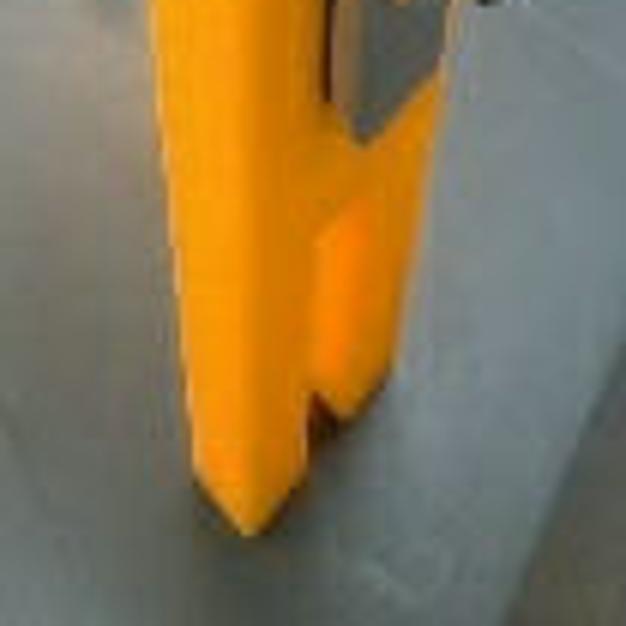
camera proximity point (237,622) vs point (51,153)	point (237,622)
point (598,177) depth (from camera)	10.7in
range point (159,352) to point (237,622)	2.2in
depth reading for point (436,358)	9.7in
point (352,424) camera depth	9.4in
